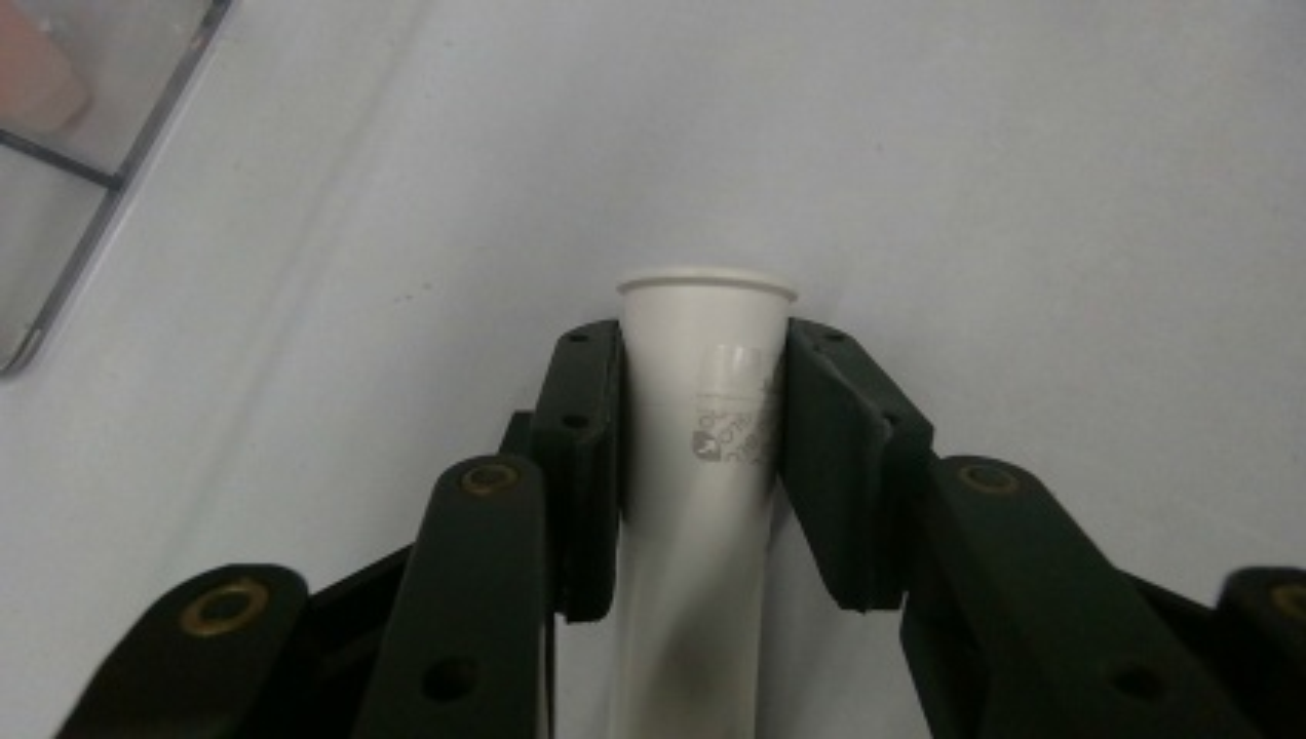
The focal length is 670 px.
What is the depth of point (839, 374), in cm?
8.4
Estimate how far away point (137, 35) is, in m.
0.117
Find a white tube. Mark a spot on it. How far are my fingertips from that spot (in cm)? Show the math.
Where the fingertips would meet: pixel (710, 414), depth ≈ 11.4 cm
White tube: pixel (703, 315), depth ≈ 9.1 cm
Forward = object depth - fingertip depth = 9.1 - 11.4 = -2.3 cm
Right of the fingertips ≈ -0.3 cm
Down from the fingertips ≈ -1.5 cm
Distance = √(forward² + right² + down²) = √((-2.3)² + (-0.3)² + (-1.5)²) = 2.8 cm
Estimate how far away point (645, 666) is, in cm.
9.2
